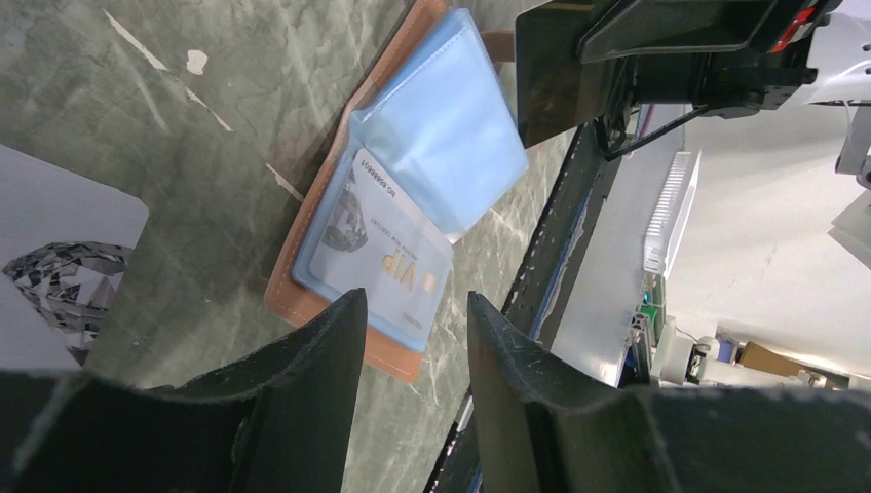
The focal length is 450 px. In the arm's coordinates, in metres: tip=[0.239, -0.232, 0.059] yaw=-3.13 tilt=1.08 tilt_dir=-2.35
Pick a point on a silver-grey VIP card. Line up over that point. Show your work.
Silver-grey VIP card: at (385, 254)
Spot straight below the gripper: (343, 281)
Error right in the picture ≈ 0.026 m
Error up in the picture ≈ 0.006 m
Picture right, in the arm's axes = (cos(yaw), sin(yaw)) = (cos(-3.13), sin(-3.13)) = (-1.000, -0.012)
Picture up, in the arm's axes = (-sin(yaw), cos(yaw)) = (0.012, -1.000)
Move = error right · picture right + error up · picture up = 0.026 · (-1.000, -0.012) + 0.006 · (0.012, -1.000) = (-0.026, -0.006) m
Goal = tip + move = (0.239, -0.232) + (-0.026, -0.006) = (0.213, -0.238) m
Distance to move = √((-0.026)² + (-0.006)²) = 0.027 m
Lined up before moving (within 0.02 m)? 0.027 ≥ 0.02, so no
